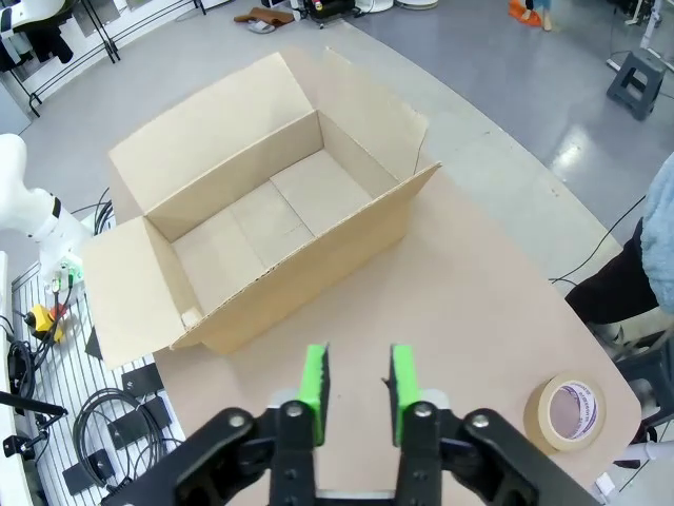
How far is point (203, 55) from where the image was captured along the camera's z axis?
258.1cm

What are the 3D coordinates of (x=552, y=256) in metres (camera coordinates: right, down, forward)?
(0.948, -0.030, 1.480)

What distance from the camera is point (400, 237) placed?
1.949 ft

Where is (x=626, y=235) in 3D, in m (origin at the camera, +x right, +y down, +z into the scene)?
(1.418, -0.137, 1.466)

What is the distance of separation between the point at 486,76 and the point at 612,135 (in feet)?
2.923

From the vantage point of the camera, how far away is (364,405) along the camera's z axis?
488 mm

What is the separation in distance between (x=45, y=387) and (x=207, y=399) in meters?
0.564

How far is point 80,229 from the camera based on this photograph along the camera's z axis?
2.574ft

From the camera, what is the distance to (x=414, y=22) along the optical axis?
2.465 m

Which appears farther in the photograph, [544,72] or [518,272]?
[544,72]

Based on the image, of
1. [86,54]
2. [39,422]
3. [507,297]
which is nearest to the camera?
[507,297]

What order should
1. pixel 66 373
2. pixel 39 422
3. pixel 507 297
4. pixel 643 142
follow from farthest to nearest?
pixel 643 142, pixel 66 373, pixel 39 422, pixel 507 297

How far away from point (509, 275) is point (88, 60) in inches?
165.70

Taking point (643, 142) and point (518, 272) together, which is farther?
point (643, 142)

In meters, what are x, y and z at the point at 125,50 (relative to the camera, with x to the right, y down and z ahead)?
(-2.155, -2.173, 2.973)

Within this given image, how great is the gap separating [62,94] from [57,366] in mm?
3581

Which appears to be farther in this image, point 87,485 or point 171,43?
point 171,43

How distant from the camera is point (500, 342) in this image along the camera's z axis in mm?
503

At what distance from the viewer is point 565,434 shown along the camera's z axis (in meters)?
0.423

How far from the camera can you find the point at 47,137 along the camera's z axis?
8.096ft

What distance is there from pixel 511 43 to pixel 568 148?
1108mm

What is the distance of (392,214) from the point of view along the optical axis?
1.640 ft

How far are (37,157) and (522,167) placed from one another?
3544 millimetres
